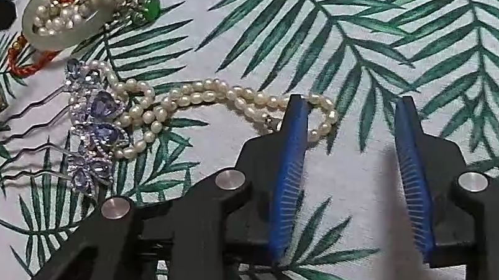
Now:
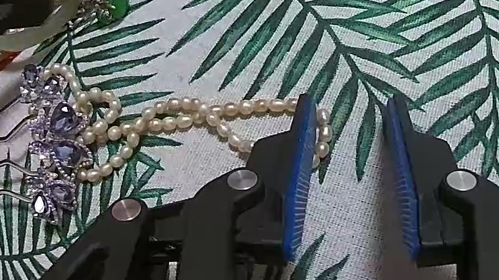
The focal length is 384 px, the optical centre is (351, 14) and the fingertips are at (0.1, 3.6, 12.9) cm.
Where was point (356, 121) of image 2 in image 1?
[360, 101]
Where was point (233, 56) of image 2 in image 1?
[254, 49]
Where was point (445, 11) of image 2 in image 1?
[440, 6]
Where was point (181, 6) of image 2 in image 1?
[207, 8]
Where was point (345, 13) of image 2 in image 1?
[351, 10]
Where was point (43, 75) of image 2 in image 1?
[83, 69]
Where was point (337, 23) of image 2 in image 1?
[344, 19]
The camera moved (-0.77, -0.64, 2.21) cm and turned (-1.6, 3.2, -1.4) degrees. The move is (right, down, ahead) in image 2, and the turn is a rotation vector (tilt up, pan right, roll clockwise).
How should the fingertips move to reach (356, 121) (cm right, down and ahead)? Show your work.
Match in image 1: (360, 101)
Lens distortion: small
Without the rotation = (360, 101) rotated by (1.6, -3.2, 1.4) degrees = (337, 90)
Parallax in y = 90 - 121 = -31 px
Pixels from centre = 90 - 14 = 76 px
Depth = (focal length * move down - pixels from centre * move ahead) / parallax = (384 * (-0.64) - 76 * 2.21) / (-31) = (-245.76 - 167.96) / (-31) = -413.72 / (-31) = 13.3 cm
Right of the camera = (x - centre x) * depth / focal length = (356 - 351) * 13.3 / 384 = 0.2 cm
Down from the camera = (y - centre y) * depth / focal length = (121 - 14) * 13.3 / 384 = 3.7 cm
From the fingertips = (right, down, depth) - fingertips = (0.2, 3.7, 13.3) - (0.1, 3.6, 12.9) = (0.1, 0.1, 0.4) cm
Would the fingertips close on that exact spot? yes
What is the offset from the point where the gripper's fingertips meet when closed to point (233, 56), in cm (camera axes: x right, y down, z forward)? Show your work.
Match in image 1: (254, 49)
Lens distortion: small
Without the rotation = (254, 49) rotated by (1.6, -3.2, 1.4) degrees = (230, 36)
Parallax in y = 36 - 56 = -20 px
Pixels from centre = 36 - 14 = 22 px
Depth = (focal length * move down - pixels from centre * move ahead) / parallax = (384 * (-0.64) - 22 * 2.21) / (-20) = (-245.76 - 48.62) / (-20) = -294.38 / (-20) = 14.7 cm
Right of the camera ~ -4.7 cm
Down from the camera ~ 1.7 cm
From the fingertips = (right, down, depth) - fingertips = (-4.7, 1.7, 14.7) - (0.1, 3.6, 12.9) = (-4.8, -1.9, 1.8) cm
Would the fingertips close on that exact spot? no
